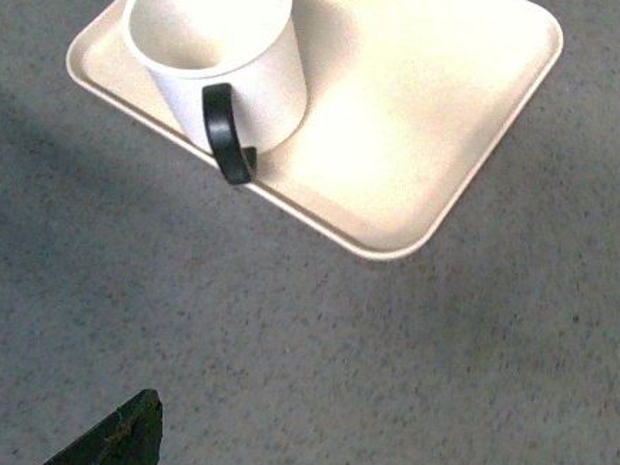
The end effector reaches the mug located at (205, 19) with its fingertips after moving 9.6 centimetres to the left, 3.7 centimetres up and 29.6 centimetres forward.
